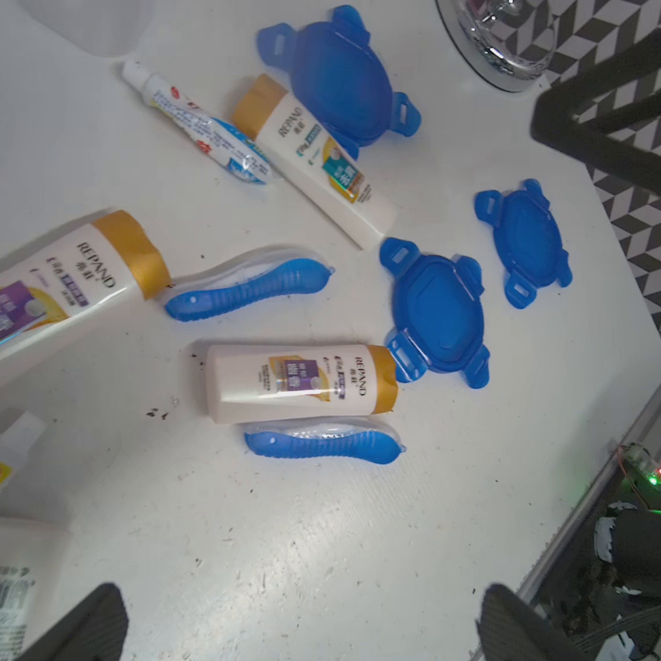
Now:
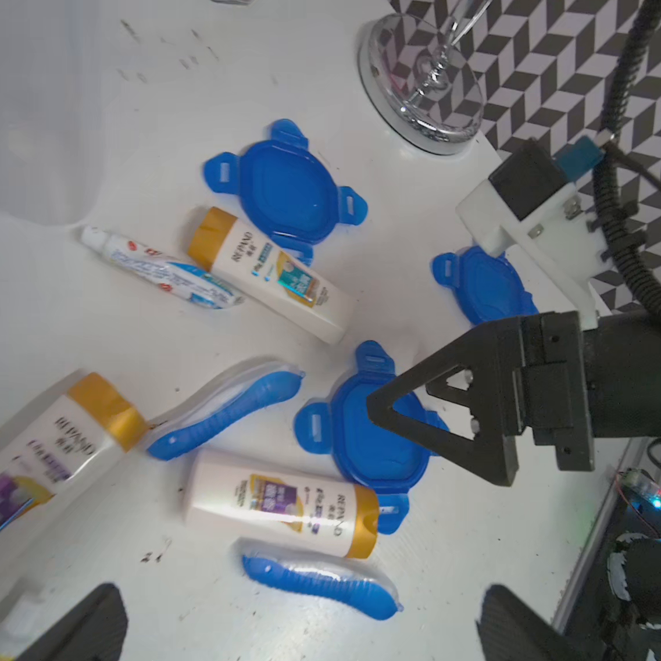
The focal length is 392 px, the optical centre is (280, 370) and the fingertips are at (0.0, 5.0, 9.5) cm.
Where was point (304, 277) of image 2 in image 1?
[349, 168]
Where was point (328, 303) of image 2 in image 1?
[370, 202]
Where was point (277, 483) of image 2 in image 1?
[296, 360]
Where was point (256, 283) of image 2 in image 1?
[299, 165]
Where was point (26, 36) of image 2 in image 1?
out of view
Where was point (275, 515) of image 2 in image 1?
[298, 392]
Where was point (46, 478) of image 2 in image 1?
[63, 298]
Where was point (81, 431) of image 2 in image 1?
[103, 261]
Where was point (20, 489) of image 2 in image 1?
[35, 301]
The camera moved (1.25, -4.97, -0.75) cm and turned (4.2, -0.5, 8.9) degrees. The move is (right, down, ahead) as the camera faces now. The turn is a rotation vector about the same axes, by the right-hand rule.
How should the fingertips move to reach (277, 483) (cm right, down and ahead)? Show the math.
Match in image 1: (296, 360)
Lens distortion: small, but non-square pixels can throw off triangulation
Depth ≈ 22.9 cm
Right of the camera ≈ -0.2 cm
Down from the camera ≈ 6.2 cm
From the fingertips = (right, down, depth) - fingertips = (-0.2, 6.2, 22.9) - (0.0, 5.0, 9.5) = (-0.2, 1.2, 13.4) cm
Between the fingers? no
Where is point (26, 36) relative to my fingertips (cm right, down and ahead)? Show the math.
Match in image 1: out of view, so can't triangulate
Depth ≈ 15.1 cm
Right of the camera ≈ -9.9 cm
Down from the camera ≈ -12.1 cm
From the fingertips = (right, down, depth) - fingertips = (-9.9, -12.1, 15.1) - (0.0, 5.0, 9.5) = (-9.9, -17.1, 5.6) cm
Between the fingers? no
